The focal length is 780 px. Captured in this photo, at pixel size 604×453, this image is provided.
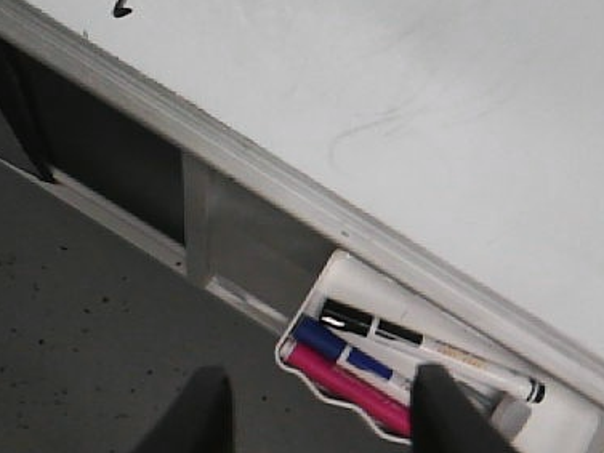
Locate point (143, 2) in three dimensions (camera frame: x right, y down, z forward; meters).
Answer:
(-0.066, -0.093, 0.326)

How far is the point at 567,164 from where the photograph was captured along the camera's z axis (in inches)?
11.58

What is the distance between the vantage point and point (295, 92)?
0.321m

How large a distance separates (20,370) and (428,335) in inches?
30.85

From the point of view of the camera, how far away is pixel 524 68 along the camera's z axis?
285 millimetres

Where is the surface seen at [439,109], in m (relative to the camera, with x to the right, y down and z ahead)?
(0.054, -0.046, 0.303)

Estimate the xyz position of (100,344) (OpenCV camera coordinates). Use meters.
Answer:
(-0.284, 0.167, 1.126)

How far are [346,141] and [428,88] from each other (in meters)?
0.041

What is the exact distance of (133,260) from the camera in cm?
117.0

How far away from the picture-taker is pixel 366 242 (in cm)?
33.5

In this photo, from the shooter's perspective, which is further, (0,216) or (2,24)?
(0,216)

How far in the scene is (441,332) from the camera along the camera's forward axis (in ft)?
1.590

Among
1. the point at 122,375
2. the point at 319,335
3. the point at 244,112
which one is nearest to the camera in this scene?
the point at 244,112

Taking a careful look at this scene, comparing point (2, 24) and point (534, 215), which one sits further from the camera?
point (2, 24)

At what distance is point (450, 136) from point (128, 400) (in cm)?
89.7

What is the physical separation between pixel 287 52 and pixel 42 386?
2.973ft

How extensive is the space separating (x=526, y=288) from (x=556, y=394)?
19.1 cm

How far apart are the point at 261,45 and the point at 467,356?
0.251 meters

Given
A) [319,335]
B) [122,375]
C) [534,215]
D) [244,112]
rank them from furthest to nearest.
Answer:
[122,375], [319,335], [244,112], [534,215]

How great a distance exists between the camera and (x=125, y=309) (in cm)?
114.5

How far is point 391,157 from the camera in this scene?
12.53 inches

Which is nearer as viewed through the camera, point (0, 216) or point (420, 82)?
point (420, 82)

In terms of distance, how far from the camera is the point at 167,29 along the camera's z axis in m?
0.328
